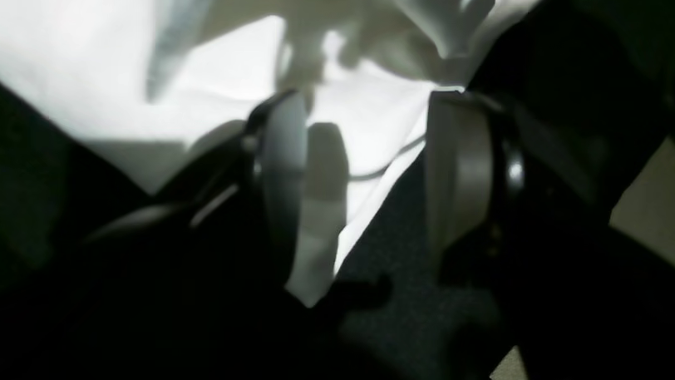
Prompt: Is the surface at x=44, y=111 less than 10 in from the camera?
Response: yes

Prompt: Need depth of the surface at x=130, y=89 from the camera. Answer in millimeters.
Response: Depth: 199 mm.

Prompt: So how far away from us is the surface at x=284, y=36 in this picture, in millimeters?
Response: Estimated at 209 mm.

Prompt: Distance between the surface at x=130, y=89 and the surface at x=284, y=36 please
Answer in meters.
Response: approx 0.071 m

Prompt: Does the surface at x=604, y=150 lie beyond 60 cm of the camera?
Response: no

